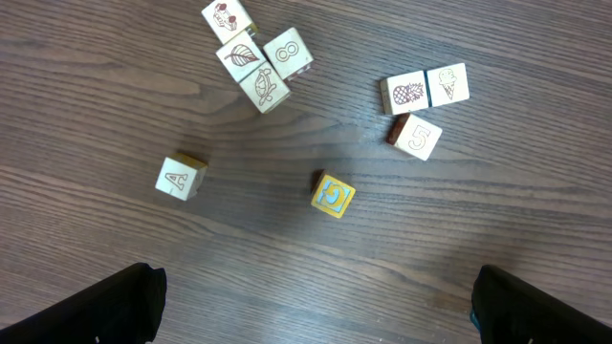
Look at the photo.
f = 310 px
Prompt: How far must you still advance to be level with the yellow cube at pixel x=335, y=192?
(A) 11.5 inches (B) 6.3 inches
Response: B

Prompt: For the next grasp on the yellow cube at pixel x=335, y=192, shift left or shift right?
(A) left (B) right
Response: B

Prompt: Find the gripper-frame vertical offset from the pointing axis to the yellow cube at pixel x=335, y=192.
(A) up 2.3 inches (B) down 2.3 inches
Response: B

